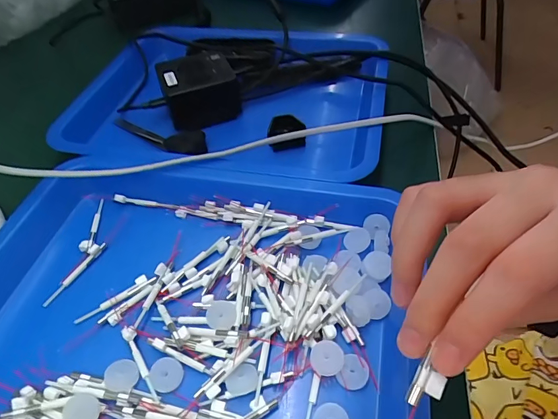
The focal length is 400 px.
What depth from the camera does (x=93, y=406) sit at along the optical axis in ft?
0.83

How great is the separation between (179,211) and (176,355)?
0.13 m

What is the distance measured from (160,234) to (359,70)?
1.027ft

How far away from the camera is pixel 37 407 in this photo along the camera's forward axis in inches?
9.88

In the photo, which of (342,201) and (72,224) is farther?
(72,224)

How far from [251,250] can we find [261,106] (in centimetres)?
21.3

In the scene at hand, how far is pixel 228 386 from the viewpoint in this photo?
0.25 metres

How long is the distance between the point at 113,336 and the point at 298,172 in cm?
19.0

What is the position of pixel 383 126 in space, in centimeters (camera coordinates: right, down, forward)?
(9.9, -7.9, 38.5)

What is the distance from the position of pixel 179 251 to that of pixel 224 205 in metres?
0.06

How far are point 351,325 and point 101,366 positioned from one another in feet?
0.56

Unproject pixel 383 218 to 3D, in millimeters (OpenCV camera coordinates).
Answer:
(84, 7, 324)

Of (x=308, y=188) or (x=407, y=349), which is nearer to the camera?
(x=407, y=349)

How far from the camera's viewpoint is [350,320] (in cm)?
27.8

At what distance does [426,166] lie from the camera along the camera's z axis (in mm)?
464

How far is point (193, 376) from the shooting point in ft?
0.87

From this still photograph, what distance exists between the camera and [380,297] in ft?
0.92

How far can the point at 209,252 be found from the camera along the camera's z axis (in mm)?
323

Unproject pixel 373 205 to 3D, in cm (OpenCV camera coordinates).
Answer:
(7.6, -0.3, 32.6)

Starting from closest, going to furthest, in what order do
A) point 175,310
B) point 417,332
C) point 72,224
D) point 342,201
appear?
point 417,332 < point 175,310 < point 342,201 < point 72,224

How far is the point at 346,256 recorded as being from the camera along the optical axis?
0.32 metres

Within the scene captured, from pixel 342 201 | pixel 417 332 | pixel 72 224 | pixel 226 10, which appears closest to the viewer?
pixel 417 332
